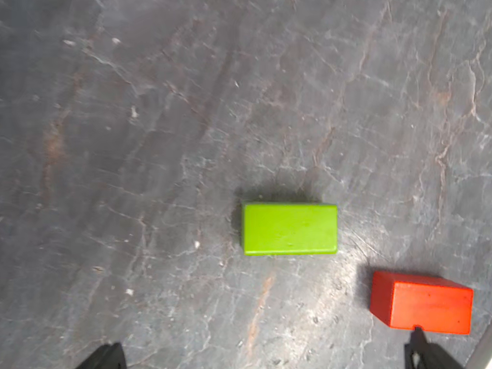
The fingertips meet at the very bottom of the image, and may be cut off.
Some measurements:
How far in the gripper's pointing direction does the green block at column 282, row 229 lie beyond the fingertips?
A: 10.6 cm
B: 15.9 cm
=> A
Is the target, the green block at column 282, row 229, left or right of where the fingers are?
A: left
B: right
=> B
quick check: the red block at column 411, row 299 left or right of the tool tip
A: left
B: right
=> B
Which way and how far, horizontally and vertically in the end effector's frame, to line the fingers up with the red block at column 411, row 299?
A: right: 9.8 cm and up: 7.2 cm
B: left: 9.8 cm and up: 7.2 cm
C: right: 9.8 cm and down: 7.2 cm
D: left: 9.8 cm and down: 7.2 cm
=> C
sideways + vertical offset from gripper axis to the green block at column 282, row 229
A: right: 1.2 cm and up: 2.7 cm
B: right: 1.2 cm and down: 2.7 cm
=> B
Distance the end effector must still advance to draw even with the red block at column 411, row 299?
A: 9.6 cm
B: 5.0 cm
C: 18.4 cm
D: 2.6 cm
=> A
